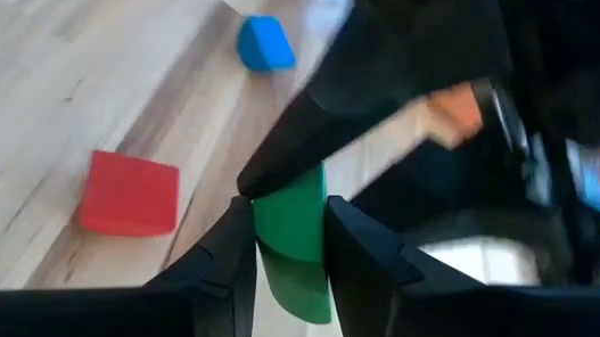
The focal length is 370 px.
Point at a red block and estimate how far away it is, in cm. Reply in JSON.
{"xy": [129, 206], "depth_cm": 14.9}
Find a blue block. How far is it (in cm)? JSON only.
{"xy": [263, 46], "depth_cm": 24.3}
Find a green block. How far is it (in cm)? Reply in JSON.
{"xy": [295, 278], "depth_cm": 10.0}
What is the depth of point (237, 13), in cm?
27.5
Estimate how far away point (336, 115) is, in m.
0.099
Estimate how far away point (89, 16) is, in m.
0.200
